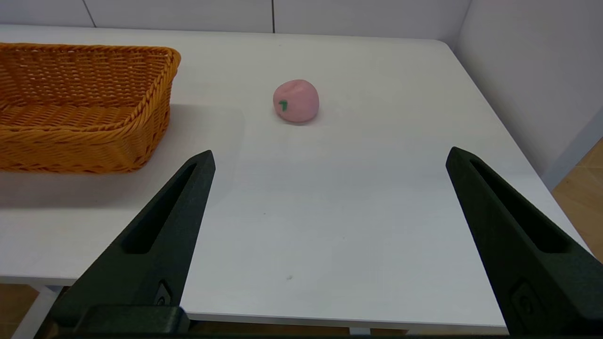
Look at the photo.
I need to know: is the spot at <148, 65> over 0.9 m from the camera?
no
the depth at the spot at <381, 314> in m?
0.238 m
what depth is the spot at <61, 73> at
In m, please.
0.409 m
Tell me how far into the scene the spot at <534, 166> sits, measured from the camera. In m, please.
0.401 m
